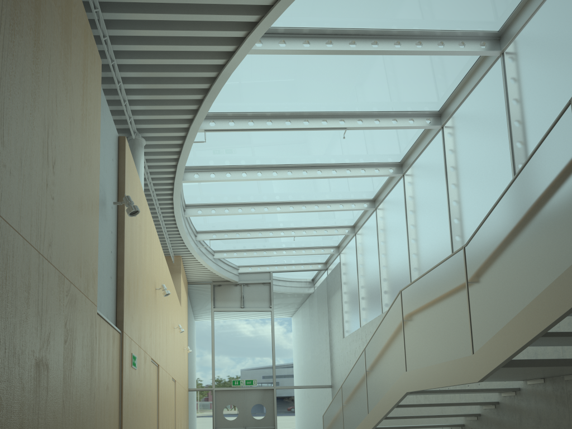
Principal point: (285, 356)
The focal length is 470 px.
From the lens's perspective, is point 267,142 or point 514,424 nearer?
point 514,424

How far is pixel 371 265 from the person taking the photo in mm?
11778

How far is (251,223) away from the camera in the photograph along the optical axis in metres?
12.2

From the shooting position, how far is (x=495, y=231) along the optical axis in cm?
385

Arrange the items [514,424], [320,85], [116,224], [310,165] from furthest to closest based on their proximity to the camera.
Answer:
[310,165] > [320,85] > [514,424] > [116,224]

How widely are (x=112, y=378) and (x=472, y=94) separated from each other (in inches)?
260

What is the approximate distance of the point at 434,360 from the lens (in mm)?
4962

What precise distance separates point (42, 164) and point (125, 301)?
2.36 meters

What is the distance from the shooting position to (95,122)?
368cm

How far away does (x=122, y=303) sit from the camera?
15.5 ft

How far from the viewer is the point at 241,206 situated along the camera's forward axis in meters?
10.9

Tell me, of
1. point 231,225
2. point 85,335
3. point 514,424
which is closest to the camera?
point 85,335

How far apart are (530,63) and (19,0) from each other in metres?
5.82

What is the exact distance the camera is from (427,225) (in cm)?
863

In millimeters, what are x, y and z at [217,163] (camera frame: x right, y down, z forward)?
(-1299, -3628, 8939)

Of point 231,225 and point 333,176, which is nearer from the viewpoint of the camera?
point 333,176

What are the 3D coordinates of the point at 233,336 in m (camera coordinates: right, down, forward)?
(-1.74, -0.66, 15.64)

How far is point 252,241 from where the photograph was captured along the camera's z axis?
13558 mm

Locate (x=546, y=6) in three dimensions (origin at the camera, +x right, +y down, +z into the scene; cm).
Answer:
(301, -405, 549)

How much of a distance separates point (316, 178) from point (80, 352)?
7452mm

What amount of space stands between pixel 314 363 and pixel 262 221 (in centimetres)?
554

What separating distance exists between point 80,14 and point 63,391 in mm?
2621

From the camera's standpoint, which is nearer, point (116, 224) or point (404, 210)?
point (116, 224)
